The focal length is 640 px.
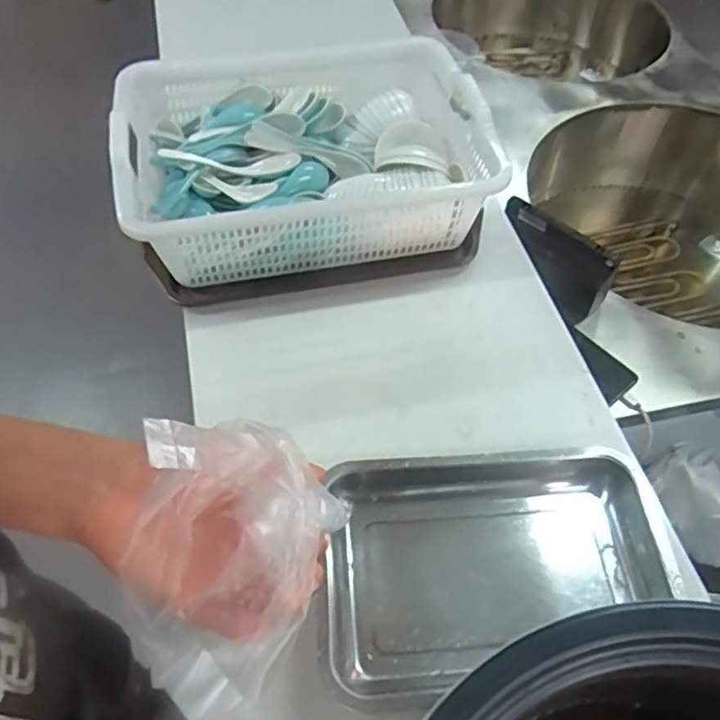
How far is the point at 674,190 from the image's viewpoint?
4.733 feet

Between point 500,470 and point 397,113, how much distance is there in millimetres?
511

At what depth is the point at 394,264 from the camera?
81.6 centimetres

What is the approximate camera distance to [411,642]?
0.554 meters

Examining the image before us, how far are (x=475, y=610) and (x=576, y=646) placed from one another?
10.05 inches

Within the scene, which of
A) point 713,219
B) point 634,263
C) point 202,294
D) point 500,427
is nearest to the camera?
point 500,427

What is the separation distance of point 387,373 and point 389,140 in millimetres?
328

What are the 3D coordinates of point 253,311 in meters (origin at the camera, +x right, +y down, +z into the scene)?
(-0.128, -0.059, 0.774)

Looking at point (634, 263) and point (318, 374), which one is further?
point (634, 263)

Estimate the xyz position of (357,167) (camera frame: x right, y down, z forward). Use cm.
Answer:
(-0.3, -25.3, 83.8)

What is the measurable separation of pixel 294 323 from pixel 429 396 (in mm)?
185

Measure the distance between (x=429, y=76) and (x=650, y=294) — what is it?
0.660 m

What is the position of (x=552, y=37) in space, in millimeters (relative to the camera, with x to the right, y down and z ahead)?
(521, -873, 1723)

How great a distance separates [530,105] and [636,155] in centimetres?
30.1

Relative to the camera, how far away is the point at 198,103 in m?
0.864

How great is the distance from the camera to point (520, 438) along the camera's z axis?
66.8cm

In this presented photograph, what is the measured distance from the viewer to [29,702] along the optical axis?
342 millimetres

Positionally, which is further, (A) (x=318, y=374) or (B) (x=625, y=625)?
(A) (x=318, y=374)

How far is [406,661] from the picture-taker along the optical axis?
543 mm

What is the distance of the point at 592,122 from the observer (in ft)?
4.279

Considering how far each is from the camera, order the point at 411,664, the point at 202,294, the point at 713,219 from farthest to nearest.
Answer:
the point at 713,219 > the point at 202,294 > the point at 411,664

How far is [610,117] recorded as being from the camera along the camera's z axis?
1287 millimetres
